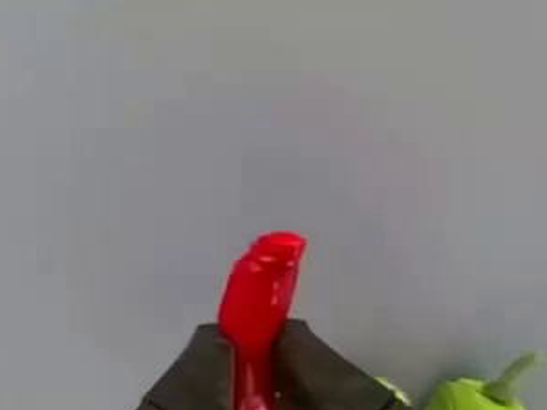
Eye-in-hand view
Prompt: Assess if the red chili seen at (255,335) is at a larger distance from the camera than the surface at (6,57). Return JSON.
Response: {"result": false}

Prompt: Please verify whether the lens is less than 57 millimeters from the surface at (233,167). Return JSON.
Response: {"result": false}

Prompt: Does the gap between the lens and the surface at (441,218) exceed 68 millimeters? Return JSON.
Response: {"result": true}

